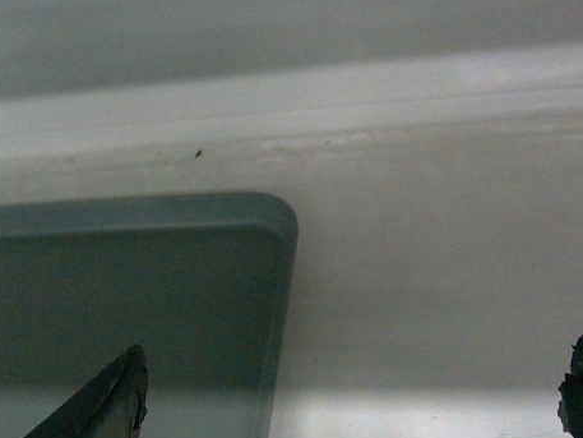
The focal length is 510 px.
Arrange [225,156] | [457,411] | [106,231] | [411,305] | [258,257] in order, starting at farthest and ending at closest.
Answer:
[225,156] > [106,231] > [258,257] > [411,305] > [457,411]

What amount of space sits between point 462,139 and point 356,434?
21.3cm

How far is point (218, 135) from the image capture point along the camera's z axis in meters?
0.374

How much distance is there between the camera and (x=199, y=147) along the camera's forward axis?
374 millimetres

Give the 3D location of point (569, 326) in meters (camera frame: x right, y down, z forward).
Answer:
(0.120, 0.046, 0.214)

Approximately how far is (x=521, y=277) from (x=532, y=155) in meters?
0.104

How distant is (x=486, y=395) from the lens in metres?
0.194

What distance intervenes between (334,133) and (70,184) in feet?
0.627

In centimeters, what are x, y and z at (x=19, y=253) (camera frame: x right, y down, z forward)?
(-16.5, 2.1, 31.4)

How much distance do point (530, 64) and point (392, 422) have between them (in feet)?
0.801

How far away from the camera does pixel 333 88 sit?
0.345m

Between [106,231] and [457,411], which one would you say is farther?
[106,231]

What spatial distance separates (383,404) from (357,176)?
15.7cm

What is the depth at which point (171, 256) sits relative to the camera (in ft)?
0.934

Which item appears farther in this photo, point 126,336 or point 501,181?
point 501,181

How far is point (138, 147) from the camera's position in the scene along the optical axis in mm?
388

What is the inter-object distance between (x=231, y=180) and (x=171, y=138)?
2.84 inches

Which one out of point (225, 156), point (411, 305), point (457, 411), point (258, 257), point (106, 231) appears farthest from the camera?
point (225, 156)

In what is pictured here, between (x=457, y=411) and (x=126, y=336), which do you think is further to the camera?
(x=126, y=336)

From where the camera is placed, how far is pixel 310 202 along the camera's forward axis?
1.015 feet

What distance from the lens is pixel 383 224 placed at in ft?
0.928

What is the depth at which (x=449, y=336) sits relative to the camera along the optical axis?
0.219 metres

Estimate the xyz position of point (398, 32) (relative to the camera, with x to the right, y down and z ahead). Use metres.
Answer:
(0.066, -0.115, 0.318)
